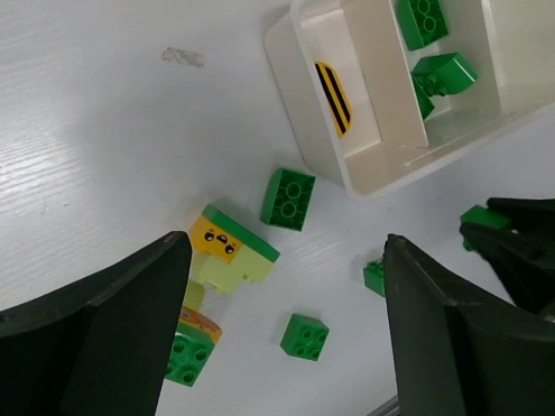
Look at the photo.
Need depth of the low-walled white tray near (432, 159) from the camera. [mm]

321 mm

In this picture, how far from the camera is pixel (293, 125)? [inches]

14.5 in

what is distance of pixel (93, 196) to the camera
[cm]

32.5 cm

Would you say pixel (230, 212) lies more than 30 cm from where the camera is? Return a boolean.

true

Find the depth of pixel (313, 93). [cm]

28.2 cm

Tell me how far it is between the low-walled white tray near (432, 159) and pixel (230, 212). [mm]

164 mm

